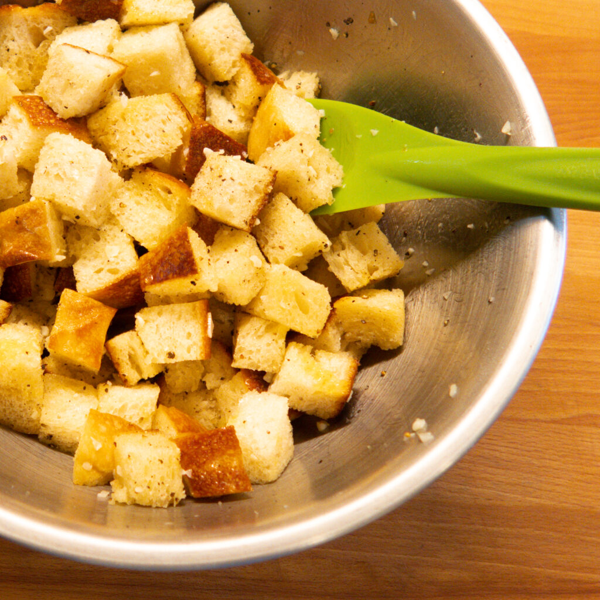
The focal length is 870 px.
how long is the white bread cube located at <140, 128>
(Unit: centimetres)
The physical length of the white bread cube located at <140, 128> comes to roughly 3.5 cm.

